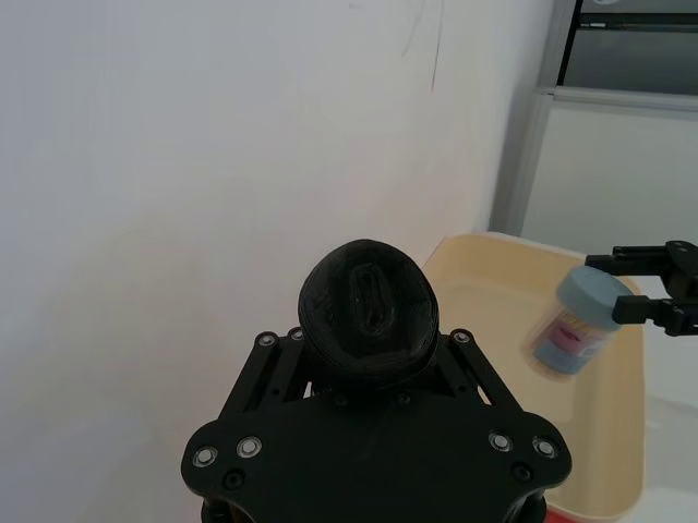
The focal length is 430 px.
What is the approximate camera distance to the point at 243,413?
125 mm

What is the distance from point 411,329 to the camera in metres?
0.132

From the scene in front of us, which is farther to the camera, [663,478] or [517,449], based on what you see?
[663,478]

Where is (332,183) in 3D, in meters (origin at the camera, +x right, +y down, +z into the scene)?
(-0.012, -0.058, 0.314)

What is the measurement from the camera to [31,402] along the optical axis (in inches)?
5.92

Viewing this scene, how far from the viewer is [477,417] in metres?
0.121

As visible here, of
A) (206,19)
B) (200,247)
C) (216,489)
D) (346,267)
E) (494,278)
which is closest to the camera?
(216,489)

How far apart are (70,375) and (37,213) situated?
0.205 feet

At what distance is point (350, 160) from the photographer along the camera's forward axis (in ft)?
1.083

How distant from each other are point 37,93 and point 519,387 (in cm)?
52.1

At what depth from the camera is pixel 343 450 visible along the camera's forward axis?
0.375 ft

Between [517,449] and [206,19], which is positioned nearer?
[517,449]

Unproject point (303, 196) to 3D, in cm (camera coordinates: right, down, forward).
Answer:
(-2.9, -4.4, 28.4)

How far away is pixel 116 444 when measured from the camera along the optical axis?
7.40 inches

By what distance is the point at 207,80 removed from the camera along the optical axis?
0.626ft

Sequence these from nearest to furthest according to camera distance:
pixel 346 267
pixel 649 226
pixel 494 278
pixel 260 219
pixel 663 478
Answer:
pixel 346 267 → pixel 260 219 → pixel 663 478 → pixel 494 278 → pixel 649 226

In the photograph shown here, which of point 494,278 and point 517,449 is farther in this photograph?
point 494,278

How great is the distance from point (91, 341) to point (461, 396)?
0.462 ft

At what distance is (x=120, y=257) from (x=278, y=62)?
13.1cm

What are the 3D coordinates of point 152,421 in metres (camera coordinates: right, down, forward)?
(-0.094, 0.076, 0.205)

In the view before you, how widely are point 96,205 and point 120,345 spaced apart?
0.060 metres

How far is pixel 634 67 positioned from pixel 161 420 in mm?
1250

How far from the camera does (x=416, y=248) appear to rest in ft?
1.718
